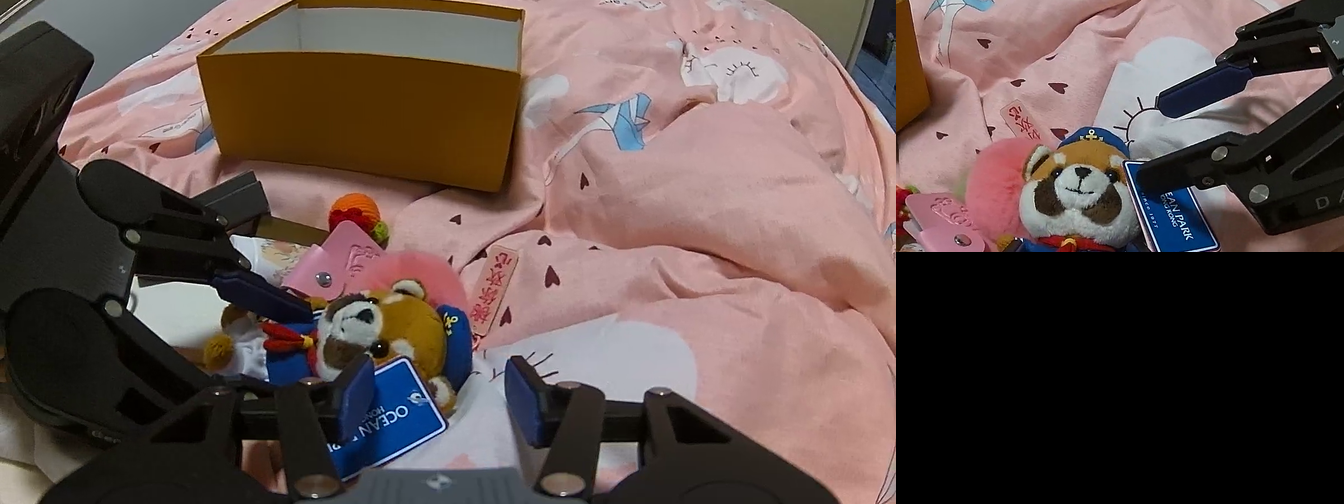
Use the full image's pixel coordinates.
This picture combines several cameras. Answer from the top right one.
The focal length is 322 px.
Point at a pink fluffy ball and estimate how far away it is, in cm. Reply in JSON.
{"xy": [995, 180], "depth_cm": 17.8}
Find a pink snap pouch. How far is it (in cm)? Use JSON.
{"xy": [947, 228], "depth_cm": 16.9}
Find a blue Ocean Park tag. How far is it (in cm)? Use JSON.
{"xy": [1177, 219], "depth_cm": 13.5}
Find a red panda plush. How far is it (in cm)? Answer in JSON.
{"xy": [1077, 202], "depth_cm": 13.6}
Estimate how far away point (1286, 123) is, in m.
0.08
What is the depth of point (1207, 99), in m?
0.16
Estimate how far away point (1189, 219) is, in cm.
13.6
